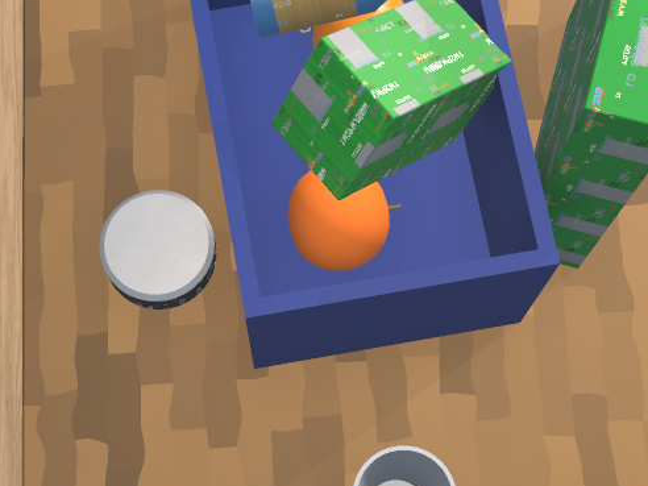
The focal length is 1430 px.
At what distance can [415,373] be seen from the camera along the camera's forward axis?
1056 millimetres

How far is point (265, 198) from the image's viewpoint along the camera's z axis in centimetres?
108.8

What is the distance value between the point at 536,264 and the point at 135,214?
0.311 meters

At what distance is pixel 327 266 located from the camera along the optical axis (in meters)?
1.030

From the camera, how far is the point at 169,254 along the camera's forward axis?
1042 millimetres

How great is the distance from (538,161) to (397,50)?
18.6cm

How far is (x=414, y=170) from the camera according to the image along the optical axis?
109.6 cm

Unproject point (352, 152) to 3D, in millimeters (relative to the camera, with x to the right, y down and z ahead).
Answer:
(18, -57, 897)

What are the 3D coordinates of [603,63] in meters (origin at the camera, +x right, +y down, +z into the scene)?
(0.155, -0.099, 0.806)

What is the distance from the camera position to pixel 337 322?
3.121ft

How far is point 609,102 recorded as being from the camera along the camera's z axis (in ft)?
2.625

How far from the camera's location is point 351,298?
2.941 feet

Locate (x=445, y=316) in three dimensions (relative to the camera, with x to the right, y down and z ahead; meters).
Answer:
(0.084, 0.051, 0.998)

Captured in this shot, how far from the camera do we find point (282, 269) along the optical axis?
3.521 feet

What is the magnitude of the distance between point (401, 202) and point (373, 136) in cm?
21.4
